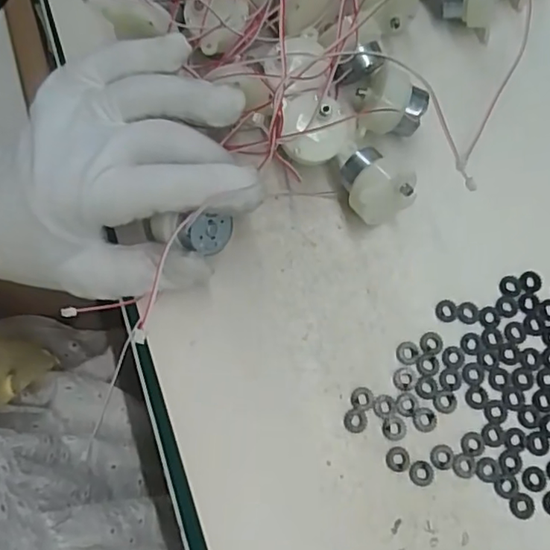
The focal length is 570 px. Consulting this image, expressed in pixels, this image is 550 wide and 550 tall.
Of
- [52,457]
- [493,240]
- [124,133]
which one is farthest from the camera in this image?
[52,457]

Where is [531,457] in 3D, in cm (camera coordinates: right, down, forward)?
(11.5, 8.2, 25.6)

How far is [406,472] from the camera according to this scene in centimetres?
25.6

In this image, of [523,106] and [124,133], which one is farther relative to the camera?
[523,106]

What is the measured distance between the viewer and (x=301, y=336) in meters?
0.27

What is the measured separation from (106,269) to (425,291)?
0.490 feet

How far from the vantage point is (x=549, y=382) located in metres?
0.26

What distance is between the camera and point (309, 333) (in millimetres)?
271

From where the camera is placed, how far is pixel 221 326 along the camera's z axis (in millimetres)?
269

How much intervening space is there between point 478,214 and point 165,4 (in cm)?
18.8

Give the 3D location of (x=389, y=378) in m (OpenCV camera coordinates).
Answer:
(0.053, 0.048, 0.266)

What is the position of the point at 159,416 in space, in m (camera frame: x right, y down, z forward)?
(-0.053, 0.065, 0.266)

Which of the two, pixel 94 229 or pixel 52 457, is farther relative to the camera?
pixel 52 457

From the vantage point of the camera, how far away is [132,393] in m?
0.41

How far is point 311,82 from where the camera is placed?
0.27 meters

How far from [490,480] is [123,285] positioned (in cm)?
18.7

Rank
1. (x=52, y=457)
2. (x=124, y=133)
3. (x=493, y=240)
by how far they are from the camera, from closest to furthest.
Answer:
(x=124, y=133) → (x=493, y=240) → (x=52, y=457)

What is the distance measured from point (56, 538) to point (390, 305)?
7.94 inches

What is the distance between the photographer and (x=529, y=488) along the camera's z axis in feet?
0.83

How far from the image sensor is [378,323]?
272 millimetres

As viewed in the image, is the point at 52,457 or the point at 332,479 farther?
the point at 52,457

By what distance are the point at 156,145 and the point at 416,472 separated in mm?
185

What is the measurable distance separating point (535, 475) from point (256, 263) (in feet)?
0.52
